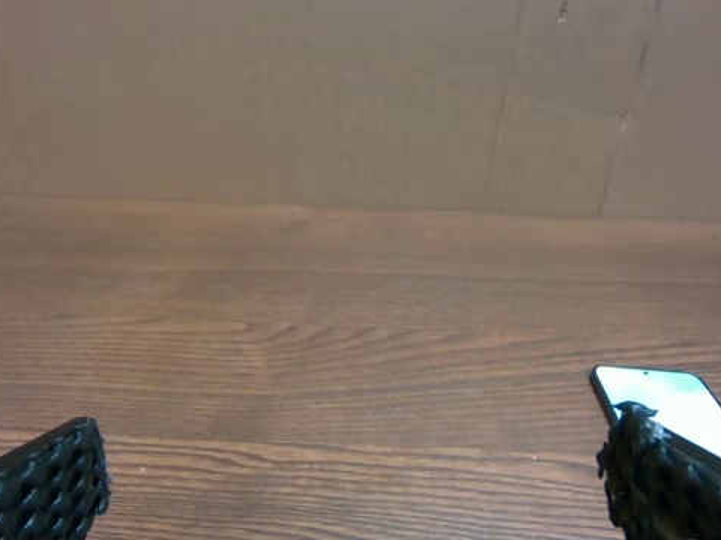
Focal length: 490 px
Is it the spot at pixel <310, 293> or the spot at pixel <404, 210> that's closer to the camera?
(A) the spot at pixel <404, 210> (B) the spot at pixel <310, 293>
Answer:
(B)
So how far away from us is the spot at pixel <30, 135> in this picture?
(A) 1.09 metres (B) 0.16 metres (C) 0.58 metres (D) 0.31 metres
Answer:
(C)
What is the Euclidean distance between the spot at pixel <577, 219> and the spot at pixel <404, 210>?
(A) 0.14 metres (B) 0.21 metres
Answer:
(B)
Check whether the distance from the camera to the spot at pixel <577, 219> is below 1 metre.
(A) No (B) Yes
Answer:
(B)
What distance separates the spot at pixel <155, 192> from the camera?
(A) 0.39 metres (B) 0.61 metres (C) 0.25 metres
Answer:
(B)
